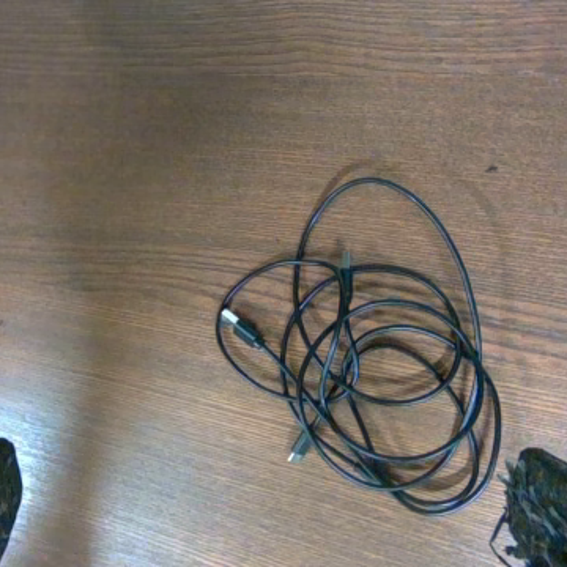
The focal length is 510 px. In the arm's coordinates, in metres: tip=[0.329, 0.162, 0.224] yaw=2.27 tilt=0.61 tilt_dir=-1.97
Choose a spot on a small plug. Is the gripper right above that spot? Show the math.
Small plug: at (248, 333)
Spot straight below the gripper: (386, 379)
Offset right in the picture ≈ -0.088 m
Offset up in the picture ≈ 0.029 m
Picture right, in the arm's axes = (cos(yaw), sin(yaw)) = (cos(2.27), sin(2.27)) = (-0.644, 0.765)
Picture up, in the arm's axes = (-sin(yaw), cos(yaw)) = (-0.765, -0.644)
Move = offset right · picture right + offset up · picture up = -0.088 · (-0.644, 0.765) + 0.029 · (-0.765, -0.644) = (0.034, -0.086) m
Target = tip + move = (0.329, 0.162) + (0.034, -0.086) = (0.363, 0.076) m
Distance to move = √(0.034² + (-0.086)²) = 0.092 m
Lined up (within 0.02 m)? 0.092 ≥ 0.02, so no
